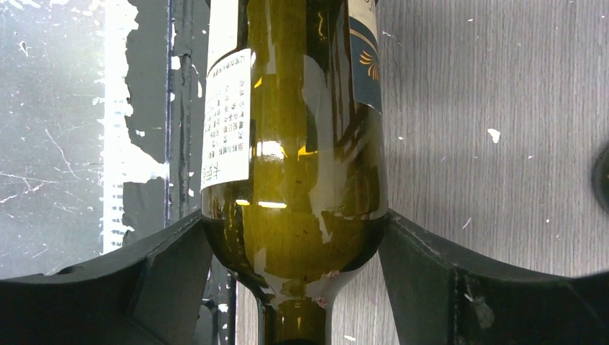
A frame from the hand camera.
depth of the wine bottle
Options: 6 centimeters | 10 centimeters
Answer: 10 centimeters
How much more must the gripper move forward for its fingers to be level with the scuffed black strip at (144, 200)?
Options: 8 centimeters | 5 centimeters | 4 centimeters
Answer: 8 centimeters
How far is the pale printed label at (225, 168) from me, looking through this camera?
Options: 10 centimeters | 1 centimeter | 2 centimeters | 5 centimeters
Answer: 10 centimeters
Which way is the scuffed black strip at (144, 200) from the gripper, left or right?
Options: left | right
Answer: left
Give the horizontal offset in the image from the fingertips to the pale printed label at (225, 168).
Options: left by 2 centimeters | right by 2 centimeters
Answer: left by 2 centimeters
